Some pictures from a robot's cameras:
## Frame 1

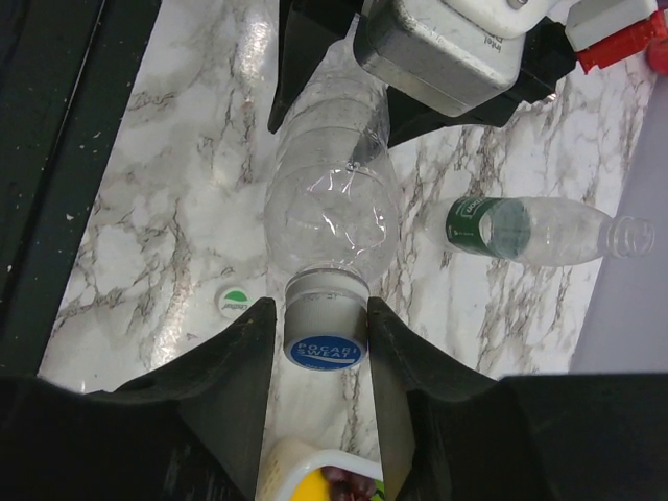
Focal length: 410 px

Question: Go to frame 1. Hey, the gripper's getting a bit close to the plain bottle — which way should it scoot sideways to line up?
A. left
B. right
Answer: B

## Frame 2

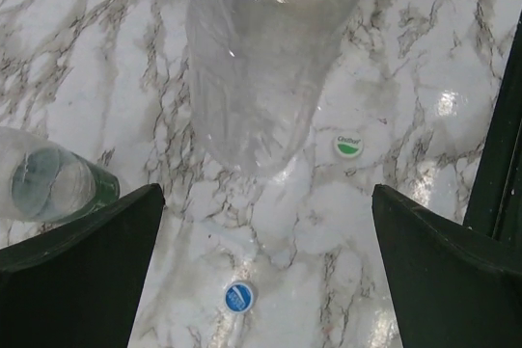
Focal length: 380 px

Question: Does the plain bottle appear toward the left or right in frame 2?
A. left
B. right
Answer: A

